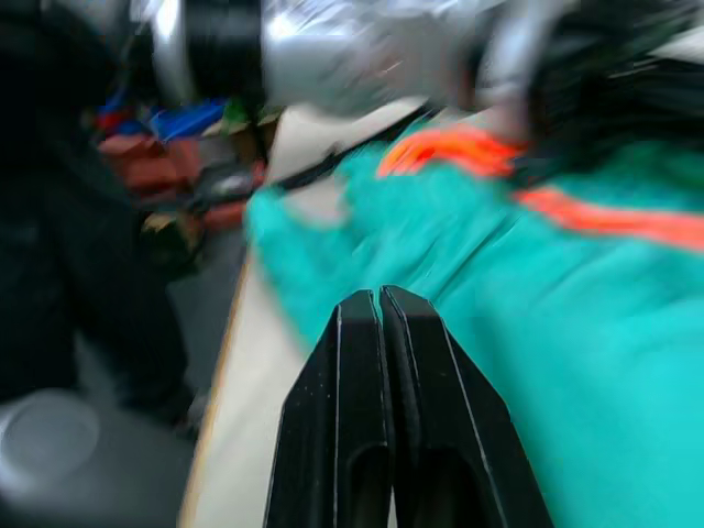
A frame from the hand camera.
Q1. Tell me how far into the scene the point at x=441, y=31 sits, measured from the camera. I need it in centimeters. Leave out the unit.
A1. 19.7

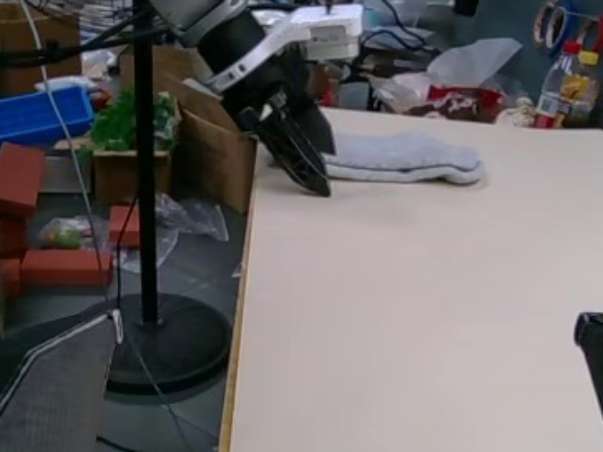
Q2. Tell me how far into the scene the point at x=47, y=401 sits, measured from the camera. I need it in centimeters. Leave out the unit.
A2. 7.6

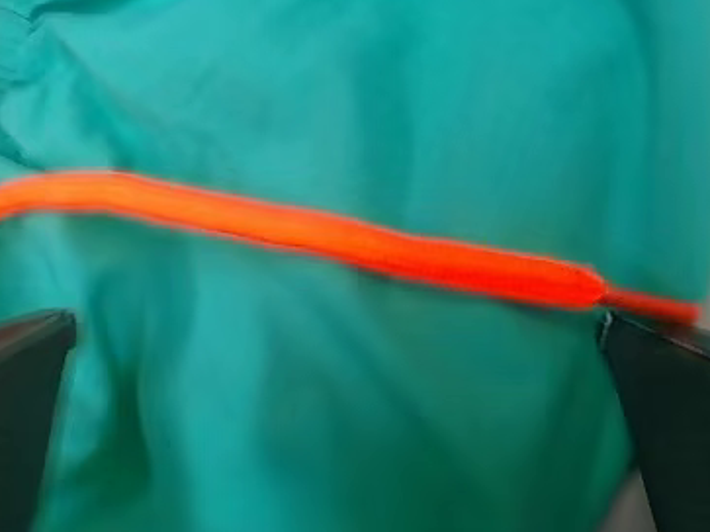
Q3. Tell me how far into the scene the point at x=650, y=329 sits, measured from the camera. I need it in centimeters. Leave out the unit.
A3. 9.4

